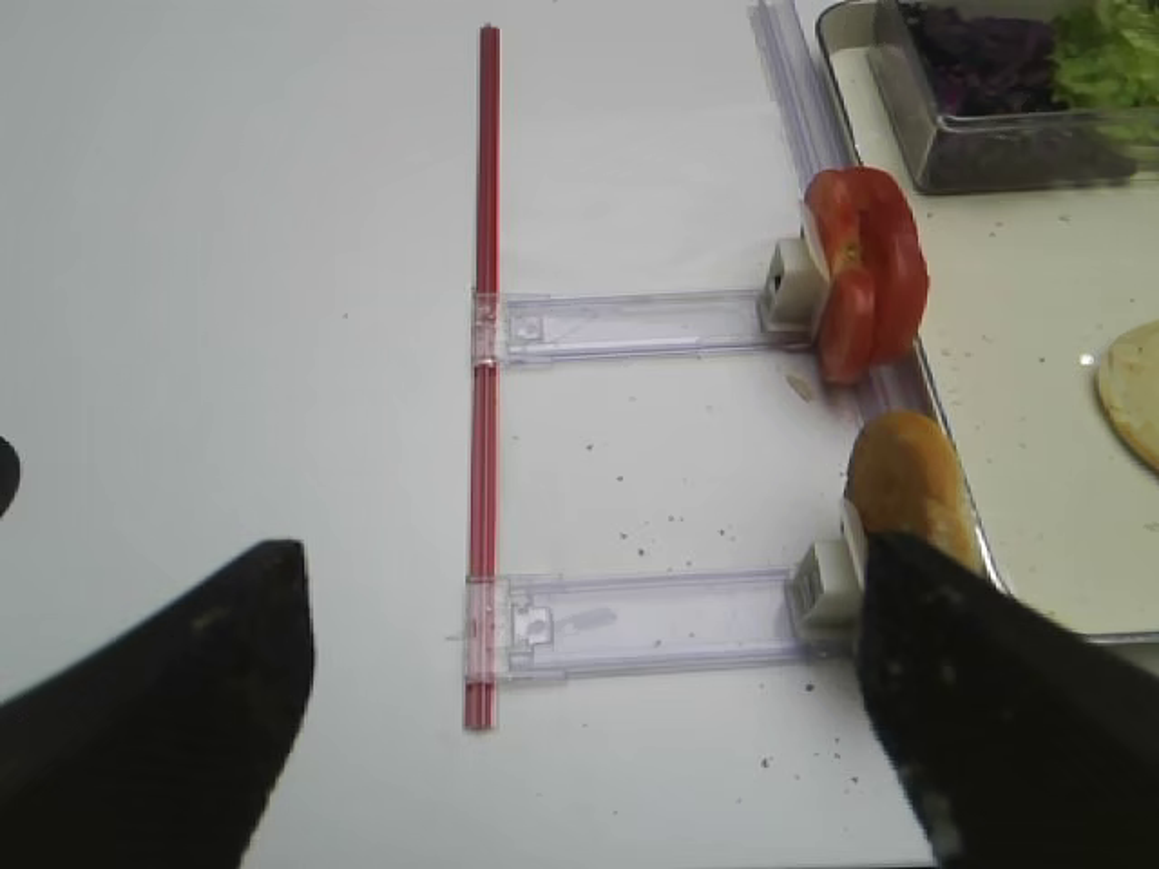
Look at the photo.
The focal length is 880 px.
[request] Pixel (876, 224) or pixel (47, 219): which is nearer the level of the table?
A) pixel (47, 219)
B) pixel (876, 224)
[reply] A
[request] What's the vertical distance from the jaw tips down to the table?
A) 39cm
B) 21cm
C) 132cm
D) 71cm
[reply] B
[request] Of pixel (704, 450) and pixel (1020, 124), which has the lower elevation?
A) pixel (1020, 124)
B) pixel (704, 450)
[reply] B
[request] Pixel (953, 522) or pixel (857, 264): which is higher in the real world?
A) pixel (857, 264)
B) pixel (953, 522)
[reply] B
